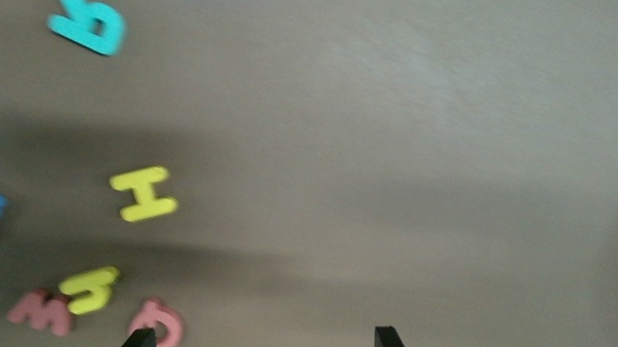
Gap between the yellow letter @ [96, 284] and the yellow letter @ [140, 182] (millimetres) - 33 millimeters
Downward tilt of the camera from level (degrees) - 77°
